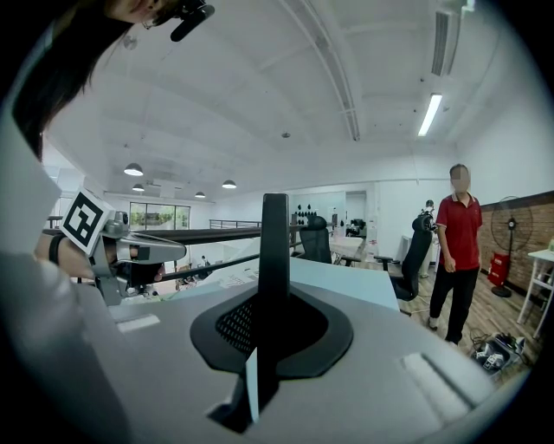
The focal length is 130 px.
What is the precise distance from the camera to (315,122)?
2.769 metres

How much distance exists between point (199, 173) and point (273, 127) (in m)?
4.047

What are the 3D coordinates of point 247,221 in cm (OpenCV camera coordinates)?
(-125.2, 20.9, 521.0)

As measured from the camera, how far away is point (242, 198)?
5.365m

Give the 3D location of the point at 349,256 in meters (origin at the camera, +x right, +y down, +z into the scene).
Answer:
(0.945, 0.528, 1.558)

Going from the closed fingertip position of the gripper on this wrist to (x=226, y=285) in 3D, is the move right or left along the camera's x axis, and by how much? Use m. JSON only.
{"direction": "left", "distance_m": 0.221}

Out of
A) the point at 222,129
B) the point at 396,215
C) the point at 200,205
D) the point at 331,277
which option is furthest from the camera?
the point at 200,205

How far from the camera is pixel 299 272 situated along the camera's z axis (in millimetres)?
763

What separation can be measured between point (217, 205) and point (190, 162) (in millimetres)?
2546

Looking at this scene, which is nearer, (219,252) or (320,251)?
(320,251)

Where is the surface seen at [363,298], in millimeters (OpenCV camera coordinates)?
(363, 348, 436)

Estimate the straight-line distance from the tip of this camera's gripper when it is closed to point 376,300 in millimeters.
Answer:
593

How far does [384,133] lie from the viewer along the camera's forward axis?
2462mm

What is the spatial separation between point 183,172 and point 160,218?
248.8 centimetres

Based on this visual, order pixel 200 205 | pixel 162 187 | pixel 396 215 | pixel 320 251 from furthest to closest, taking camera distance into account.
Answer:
pixel 200 205 > pixel 162 187 > pixel 396 215 > pixel 320 251

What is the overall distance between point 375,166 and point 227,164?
16.432 feet

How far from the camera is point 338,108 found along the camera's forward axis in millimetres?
2175

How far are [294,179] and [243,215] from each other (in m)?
2.638

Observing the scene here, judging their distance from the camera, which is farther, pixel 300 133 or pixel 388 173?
pixel 300 133

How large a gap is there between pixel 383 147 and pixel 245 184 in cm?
485.8

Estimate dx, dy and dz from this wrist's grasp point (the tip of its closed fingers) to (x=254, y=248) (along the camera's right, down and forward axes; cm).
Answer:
(-47.4, 61.8, 255.1)

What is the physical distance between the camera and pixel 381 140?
8.335 feet

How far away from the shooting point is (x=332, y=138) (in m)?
3.307

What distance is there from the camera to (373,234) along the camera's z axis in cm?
341.7

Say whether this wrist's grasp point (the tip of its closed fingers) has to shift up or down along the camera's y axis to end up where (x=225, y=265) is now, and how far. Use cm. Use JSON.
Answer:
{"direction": "down", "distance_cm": 26.1}

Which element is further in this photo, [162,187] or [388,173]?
[162,187]

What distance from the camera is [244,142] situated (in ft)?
11.943
